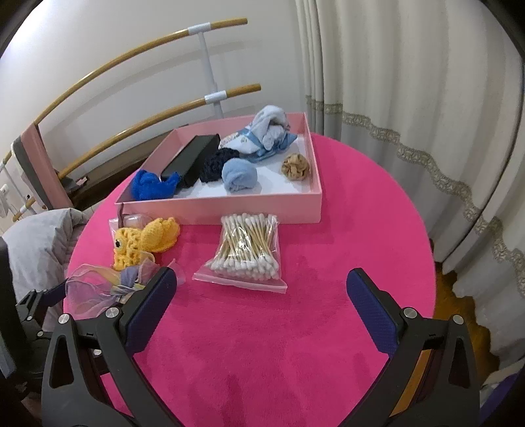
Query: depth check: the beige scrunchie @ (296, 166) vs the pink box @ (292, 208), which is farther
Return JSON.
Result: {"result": "beige scrunchie"}
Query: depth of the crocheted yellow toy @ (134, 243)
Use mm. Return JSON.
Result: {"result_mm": 208}
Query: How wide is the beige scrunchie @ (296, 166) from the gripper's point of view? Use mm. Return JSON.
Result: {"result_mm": 37}
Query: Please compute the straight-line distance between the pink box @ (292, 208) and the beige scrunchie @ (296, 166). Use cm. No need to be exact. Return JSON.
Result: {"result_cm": 8}
